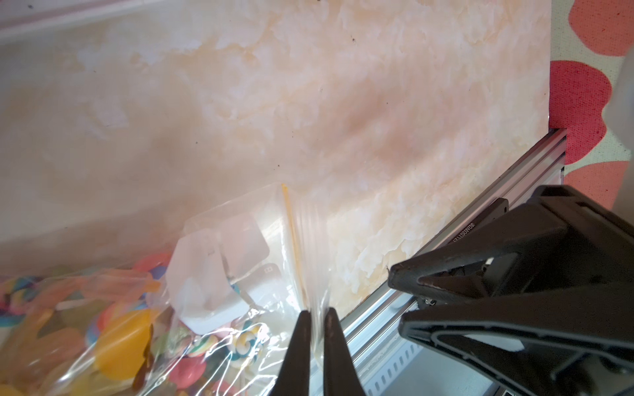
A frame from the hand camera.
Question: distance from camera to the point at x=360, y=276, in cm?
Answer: 23.4 centimeters

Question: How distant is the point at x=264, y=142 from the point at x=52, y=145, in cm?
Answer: 11.2 centimeters

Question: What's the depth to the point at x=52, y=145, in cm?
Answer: 11.5 centimeters

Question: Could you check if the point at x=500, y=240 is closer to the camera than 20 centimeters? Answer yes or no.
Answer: yes

